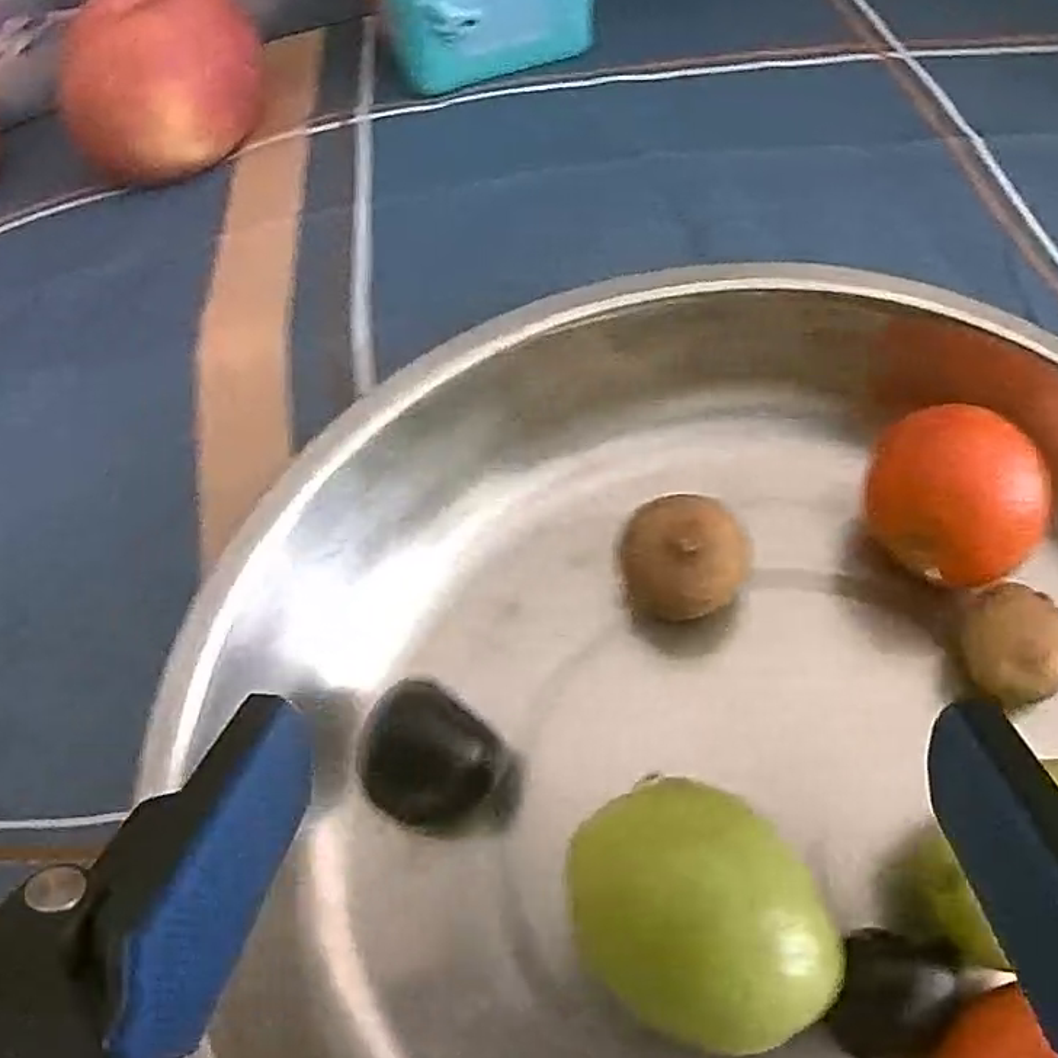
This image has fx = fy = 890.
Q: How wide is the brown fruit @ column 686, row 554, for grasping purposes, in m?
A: 0.025 meters or so.
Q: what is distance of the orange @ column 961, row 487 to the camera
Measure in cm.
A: Estimated at 15.9 centimeters.
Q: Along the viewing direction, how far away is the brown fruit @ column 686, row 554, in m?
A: That's 0.166 meters.
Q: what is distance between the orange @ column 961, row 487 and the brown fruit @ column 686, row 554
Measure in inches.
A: I get 2.1 inches.
